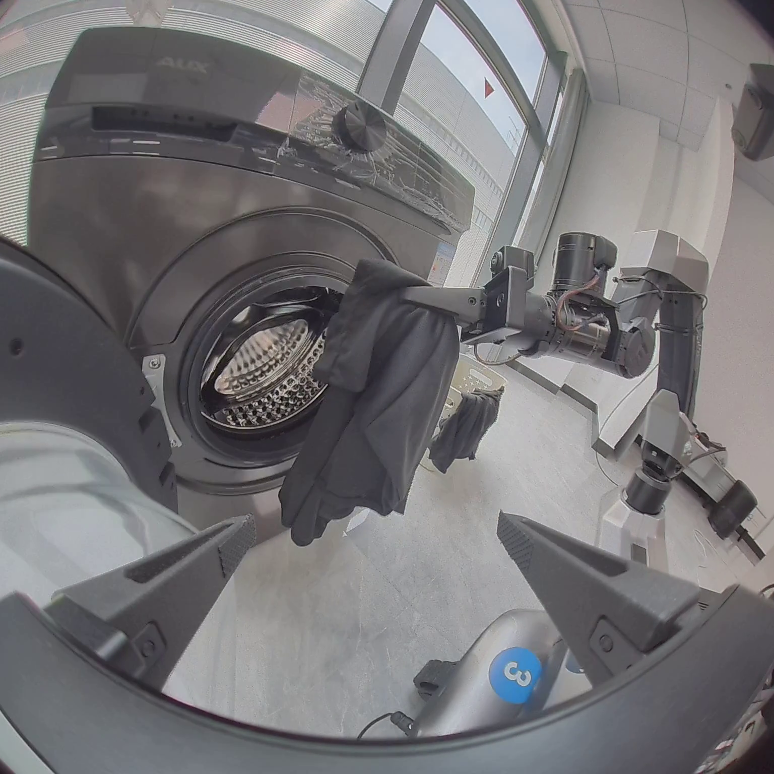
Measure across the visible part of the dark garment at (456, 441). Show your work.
Actual size: about 29.2 cm
Edge pixels: (440, 471), (485, 390)
Size in pixels = sqrt((485 - 440)^2 + (471 - 390)^2) = 93 px
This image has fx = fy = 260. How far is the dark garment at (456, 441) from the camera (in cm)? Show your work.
Distance = focal length * actual size / size in pixels = 260 * 29.2 / 93 = 81.6 cm
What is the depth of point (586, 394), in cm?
213.4
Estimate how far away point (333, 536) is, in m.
0.626
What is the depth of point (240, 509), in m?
0.423
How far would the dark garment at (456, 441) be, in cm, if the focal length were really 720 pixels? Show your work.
Distance = focal length * actual size / size in pixels = 720 * 29.2 / 93 = 226.1 cm
